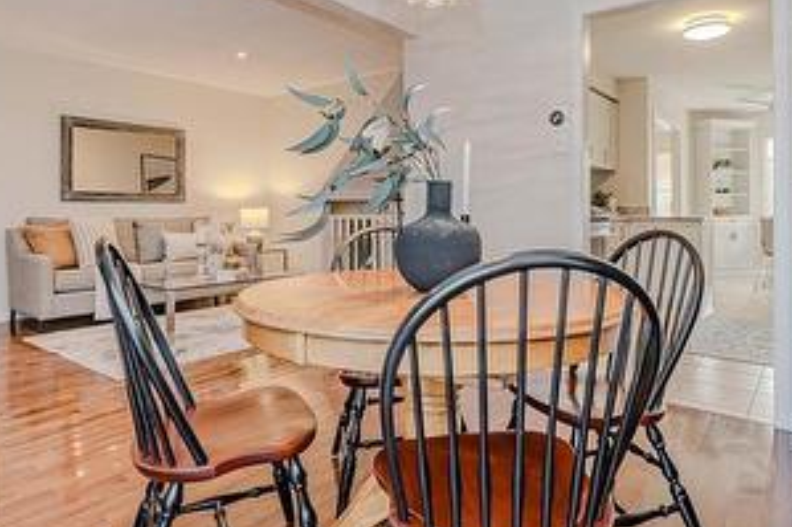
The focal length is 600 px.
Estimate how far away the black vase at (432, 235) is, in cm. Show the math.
Edge pixels: (424, 181), (471, 266)
Physical span ≈ 25.6 cm
Span in pixels = √((471 − 424)² + (266 − 181)²) = 97 px
Distance = focal length × physical span / span in pixels = 600 × 25.6 / 97 = 158.4 cm
